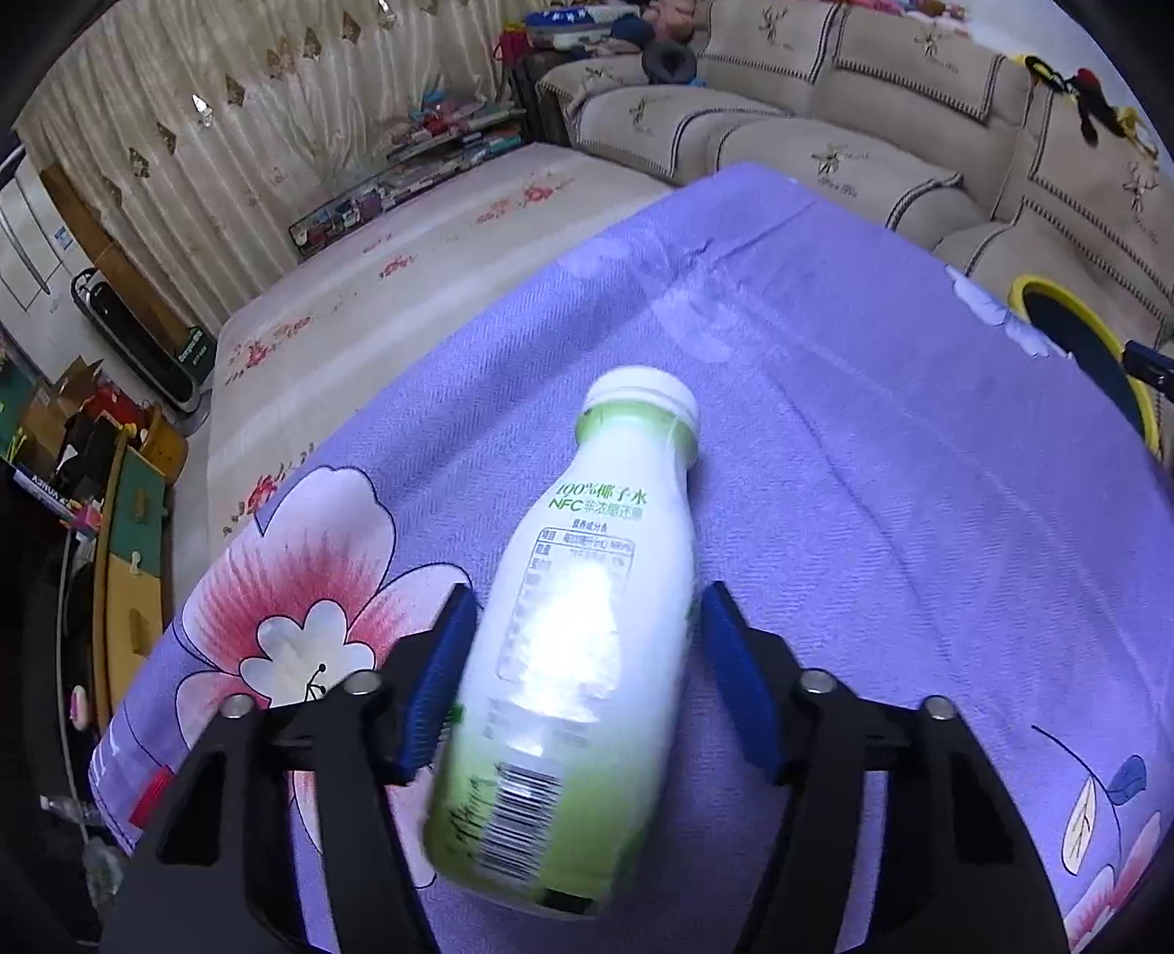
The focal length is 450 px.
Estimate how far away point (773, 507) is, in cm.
15.2
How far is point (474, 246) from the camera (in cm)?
126.8
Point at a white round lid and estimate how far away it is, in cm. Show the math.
Position in the image: (650, 385)
Edge pixels: (593, 384), (697, 408)
Span in pixels = √((697 − 593)² + (408 − 384)²) = 107 px
Physical span ≈ 3.5 cm
Depth = focal length × physical span ÷ span in pixels = 450 × 3.5 ÷ 107 = 14.7 cm
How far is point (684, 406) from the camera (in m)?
0.135
